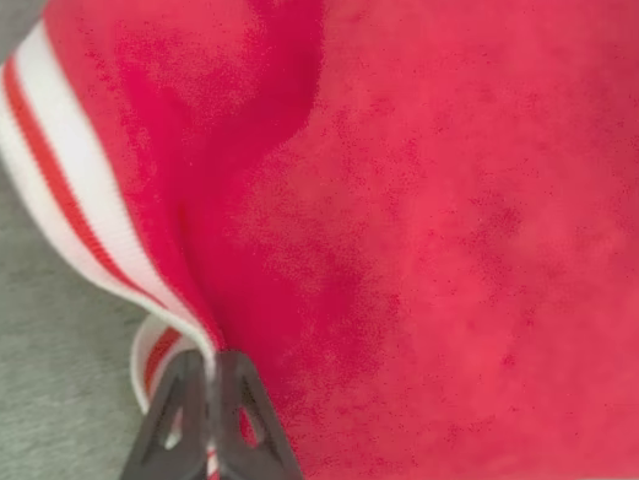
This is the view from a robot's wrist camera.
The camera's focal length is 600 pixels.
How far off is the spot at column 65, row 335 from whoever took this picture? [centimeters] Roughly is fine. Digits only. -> 11
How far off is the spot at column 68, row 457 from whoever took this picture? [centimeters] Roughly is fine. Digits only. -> 11
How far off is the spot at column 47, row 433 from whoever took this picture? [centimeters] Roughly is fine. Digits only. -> 11
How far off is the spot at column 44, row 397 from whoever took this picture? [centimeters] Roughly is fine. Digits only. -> 11
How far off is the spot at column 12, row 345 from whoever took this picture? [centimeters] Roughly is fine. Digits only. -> 10
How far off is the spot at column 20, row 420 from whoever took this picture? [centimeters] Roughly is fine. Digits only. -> 11
